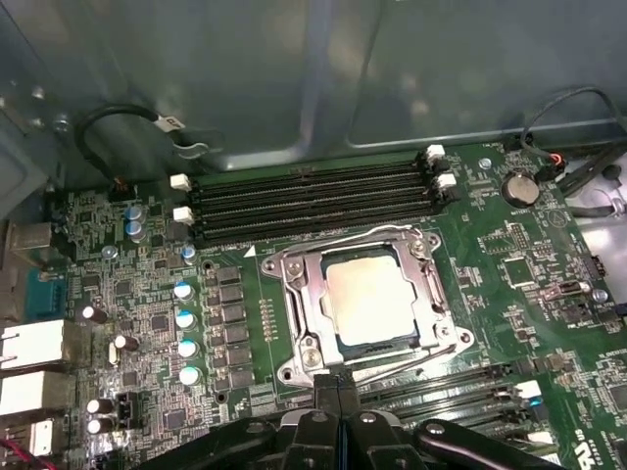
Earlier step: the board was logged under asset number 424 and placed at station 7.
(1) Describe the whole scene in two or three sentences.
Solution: A green circuit board sits inside a grey metal case, with a processor held in a metal socket frame near the middle. Black memory slots with white end clips run above and below the socket, and capacitors and metal ports are on the left. A black gripper reaches in from the bottom edge.
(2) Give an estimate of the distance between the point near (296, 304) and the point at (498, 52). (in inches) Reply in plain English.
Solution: Around 6.2 inches.
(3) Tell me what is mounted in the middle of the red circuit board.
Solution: The board is green; a processor is mounted there.
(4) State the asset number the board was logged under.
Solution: The board was logged under asset number 424.
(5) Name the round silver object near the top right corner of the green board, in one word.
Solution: Battery
